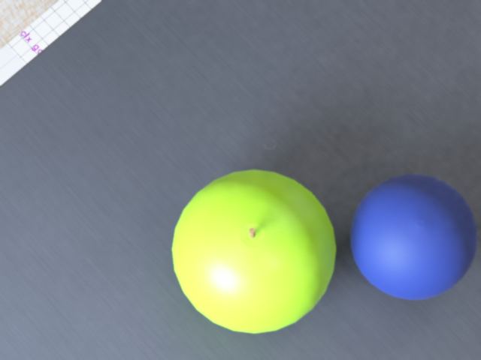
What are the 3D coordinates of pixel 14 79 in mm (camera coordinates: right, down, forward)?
(-113, -50, 567)

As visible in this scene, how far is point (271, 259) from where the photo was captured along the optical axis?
0.473m

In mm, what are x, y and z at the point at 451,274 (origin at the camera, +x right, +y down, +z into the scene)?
(91, 41, 491)

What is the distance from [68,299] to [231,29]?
0.156 metres

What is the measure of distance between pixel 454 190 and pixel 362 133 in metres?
0.069

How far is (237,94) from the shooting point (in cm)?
56.1

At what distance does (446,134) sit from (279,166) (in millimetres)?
82

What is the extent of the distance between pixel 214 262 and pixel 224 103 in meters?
0.110

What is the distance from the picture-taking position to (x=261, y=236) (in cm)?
47.4

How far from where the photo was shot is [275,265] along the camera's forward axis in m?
0.473

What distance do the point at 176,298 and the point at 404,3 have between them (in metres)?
0.186

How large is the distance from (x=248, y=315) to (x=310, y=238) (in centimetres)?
4.2

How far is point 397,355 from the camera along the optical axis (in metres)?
0.526

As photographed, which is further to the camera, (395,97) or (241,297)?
(395,97)

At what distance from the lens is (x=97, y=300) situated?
53.7 cm

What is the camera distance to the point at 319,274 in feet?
1.594

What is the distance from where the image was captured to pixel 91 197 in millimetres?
550

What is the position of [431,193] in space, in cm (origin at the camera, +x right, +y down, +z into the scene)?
(8.3, 0.6, 49.1)

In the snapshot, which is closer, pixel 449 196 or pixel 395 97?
pixel 449 196

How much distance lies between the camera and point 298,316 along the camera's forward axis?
0.494m
